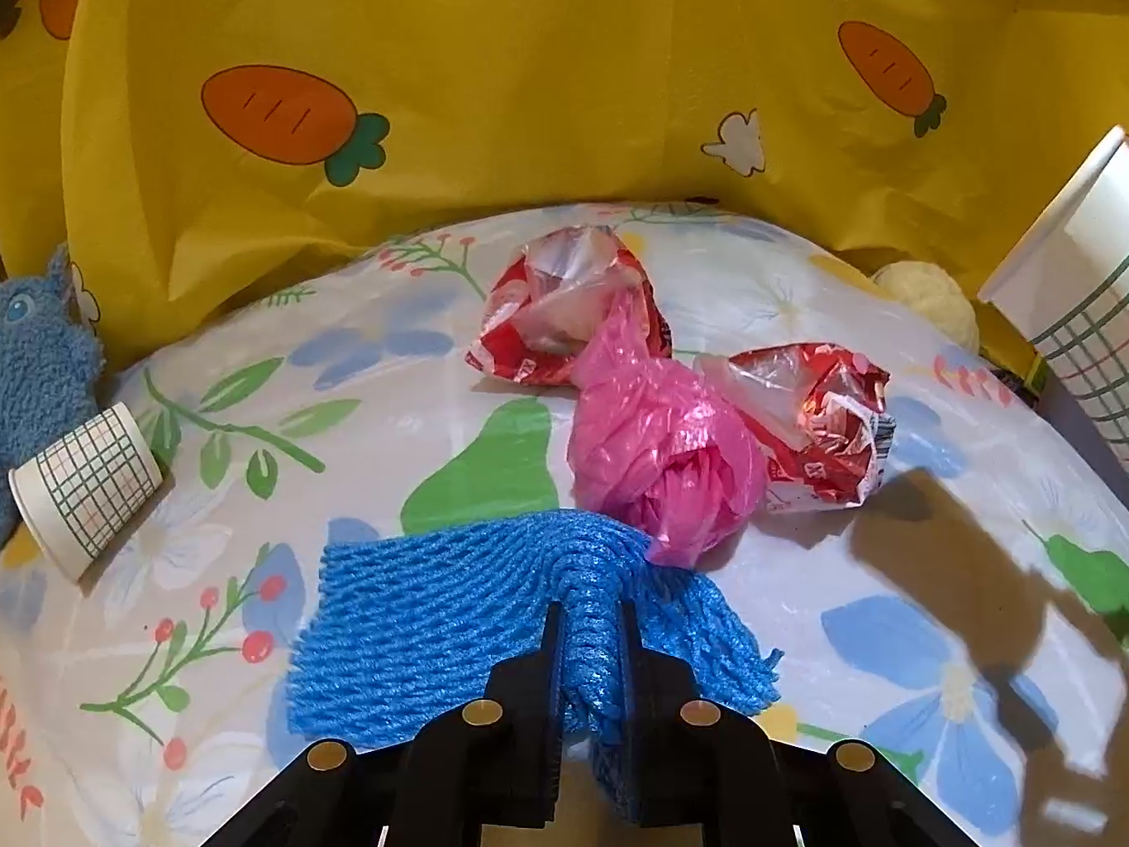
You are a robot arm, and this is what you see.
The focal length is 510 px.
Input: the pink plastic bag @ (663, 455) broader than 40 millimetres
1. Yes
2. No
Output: 1. Yes
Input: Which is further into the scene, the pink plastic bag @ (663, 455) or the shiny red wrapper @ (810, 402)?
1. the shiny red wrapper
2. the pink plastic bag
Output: 1. the shiny red wrapper
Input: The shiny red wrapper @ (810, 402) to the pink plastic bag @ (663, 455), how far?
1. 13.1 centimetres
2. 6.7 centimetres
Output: 2. 6.7 centimetres
